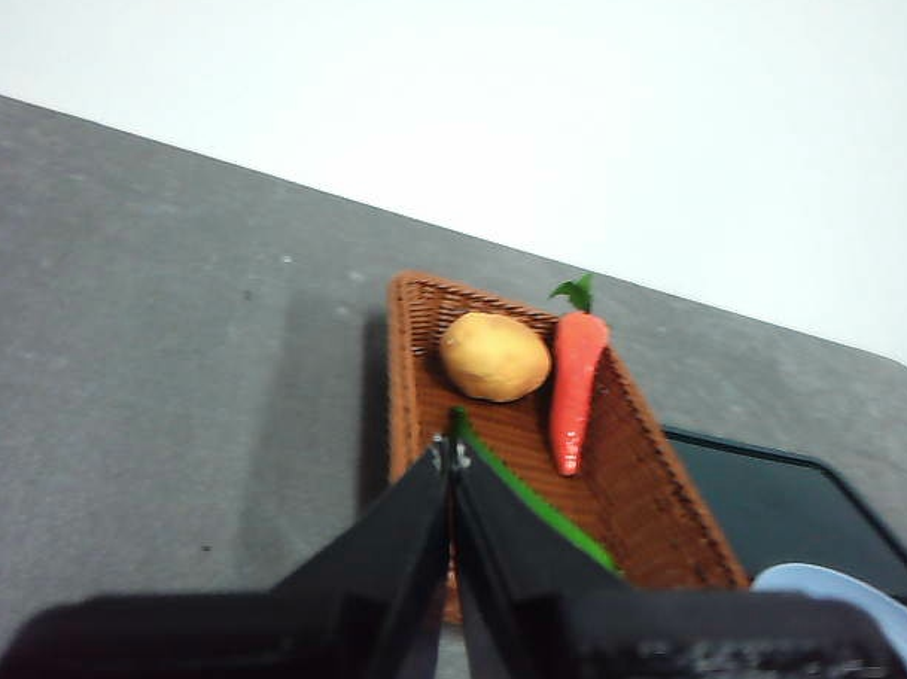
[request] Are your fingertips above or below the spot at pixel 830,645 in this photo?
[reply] above
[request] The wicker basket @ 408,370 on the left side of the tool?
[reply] yes
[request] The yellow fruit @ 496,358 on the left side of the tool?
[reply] no
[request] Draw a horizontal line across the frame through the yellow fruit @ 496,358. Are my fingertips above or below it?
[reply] below
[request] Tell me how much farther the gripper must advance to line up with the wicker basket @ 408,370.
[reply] 26.1 centimeters
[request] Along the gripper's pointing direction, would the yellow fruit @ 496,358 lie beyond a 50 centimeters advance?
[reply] no
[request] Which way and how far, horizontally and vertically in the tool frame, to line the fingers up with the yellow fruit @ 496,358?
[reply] right: 3.1 centimeters and down: 10.9 centimeters
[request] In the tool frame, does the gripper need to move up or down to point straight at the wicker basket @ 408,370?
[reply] down
